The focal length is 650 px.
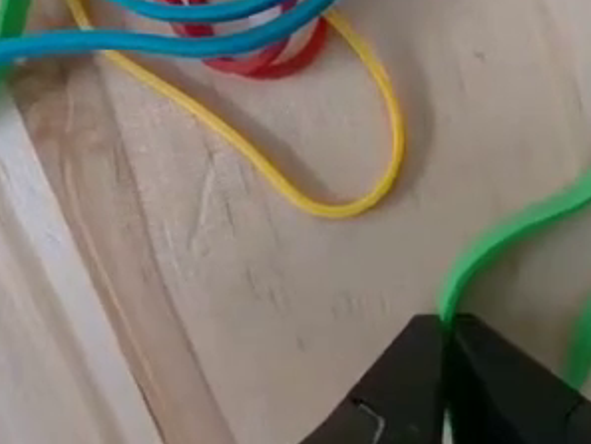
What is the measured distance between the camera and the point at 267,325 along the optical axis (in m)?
0.107

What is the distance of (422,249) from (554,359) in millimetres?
28

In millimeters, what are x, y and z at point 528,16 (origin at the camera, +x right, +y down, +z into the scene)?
(35, -31, 94)

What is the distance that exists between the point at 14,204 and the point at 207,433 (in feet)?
0.161

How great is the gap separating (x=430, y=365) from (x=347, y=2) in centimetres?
5.6

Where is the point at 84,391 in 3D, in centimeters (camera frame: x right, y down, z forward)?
(-3.5, 2.9, 11.4)

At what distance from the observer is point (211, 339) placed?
10.9 cm

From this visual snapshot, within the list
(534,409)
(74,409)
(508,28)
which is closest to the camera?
(534,409)

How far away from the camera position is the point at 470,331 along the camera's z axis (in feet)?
0.308

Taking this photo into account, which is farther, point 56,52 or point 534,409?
point 56,52

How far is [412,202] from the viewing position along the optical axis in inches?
3.94

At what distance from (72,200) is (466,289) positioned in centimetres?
6.5

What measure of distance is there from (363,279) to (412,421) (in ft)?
0.124

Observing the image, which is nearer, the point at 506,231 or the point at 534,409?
the point at 534,409

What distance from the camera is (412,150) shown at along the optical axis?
0.326 ft

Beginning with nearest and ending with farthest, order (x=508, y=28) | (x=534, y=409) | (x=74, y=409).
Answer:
(x=534, y=409) → (x=508, y=28) → (x=74, y=409)

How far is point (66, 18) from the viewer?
0.355ft

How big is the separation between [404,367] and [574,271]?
0.114ft

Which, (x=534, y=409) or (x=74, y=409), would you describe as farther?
(x=74, y=409)

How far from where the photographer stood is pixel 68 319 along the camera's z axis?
11.3 centimetres

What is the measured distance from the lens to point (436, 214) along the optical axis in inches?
3.92

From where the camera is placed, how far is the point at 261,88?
0.338 ft

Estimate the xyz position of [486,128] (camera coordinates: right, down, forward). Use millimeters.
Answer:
(30, -14, 97)
